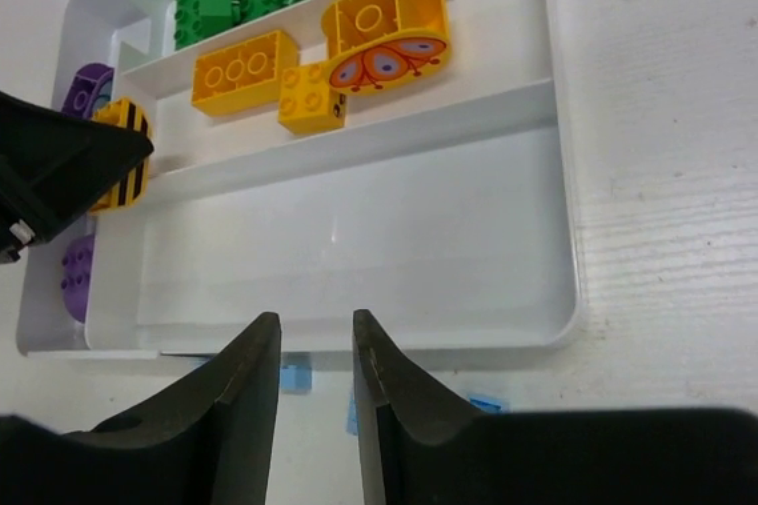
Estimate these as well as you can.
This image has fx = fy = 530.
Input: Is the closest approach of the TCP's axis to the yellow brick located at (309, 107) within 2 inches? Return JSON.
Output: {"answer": true}
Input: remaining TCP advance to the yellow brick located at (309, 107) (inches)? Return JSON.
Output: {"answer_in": 5.9}
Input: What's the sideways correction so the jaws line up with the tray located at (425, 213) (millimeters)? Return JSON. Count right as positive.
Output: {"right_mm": 49}
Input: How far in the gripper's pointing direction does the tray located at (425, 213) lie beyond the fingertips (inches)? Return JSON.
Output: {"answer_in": 3.7}
